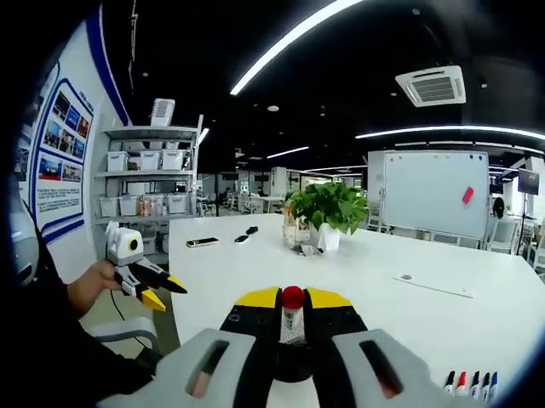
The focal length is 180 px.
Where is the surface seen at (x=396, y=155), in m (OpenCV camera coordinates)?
(0.874, -0.410, 1.183)

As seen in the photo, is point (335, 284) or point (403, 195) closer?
point (335, 284)

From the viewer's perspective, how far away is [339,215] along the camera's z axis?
0.682 metres

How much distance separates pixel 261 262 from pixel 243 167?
225.84 inches

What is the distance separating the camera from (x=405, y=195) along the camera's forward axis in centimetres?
114.3

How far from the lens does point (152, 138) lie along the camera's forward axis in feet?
6.529

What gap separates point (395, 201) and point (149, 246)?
3006 millimetres

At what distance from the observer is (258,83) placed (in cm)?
236.4

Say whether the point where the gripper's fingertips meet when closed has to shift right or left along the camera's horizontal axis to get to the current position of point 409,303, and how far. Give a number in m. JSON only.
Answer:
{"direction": "right", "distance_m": 0.291}

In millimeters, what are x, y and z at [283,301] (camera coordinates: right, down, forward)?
(-1, 60, 104)

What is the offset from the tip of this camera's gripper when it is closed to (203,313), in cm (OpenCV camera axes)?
(-18.9, 17.2, 17.9)

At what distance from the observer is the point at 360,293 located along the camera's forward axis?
405mm

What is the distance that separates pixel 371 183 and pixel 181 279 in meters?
5.541

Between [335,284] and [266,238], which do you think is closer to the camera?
[335,284]

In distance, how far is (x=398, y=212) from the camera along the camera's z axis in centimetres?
120.3

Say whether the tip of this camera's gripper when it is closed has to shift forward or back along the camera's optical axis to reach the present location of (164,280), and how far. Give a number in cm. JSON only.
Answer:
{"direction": "forward", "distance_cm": 14.4}

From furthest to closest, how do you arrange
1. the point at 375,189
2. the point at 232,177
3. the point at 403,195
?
the point at 232,177 > the point at 375,189 > the point at 403,195

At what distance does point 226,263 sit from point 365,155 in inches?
222.09

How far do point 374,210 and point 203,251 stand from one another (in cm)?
447.5

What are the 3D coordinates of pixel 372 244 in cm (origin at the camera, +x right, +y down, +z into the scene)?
(45.3, 19.2, 84.8)

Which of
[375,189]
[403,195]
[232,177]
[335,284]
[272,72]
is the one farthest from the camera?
[232,177]

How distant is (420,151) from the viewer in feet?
3.312

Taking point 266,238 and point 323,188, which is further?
point 266,238

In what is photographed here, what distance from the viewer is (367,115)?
2.989 metres

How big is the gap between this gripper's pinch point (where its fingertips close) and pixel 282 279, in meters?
0.409

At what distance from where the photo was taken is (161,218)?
1.820 metres

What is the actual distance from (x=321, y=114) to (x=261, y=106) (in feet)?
4.016
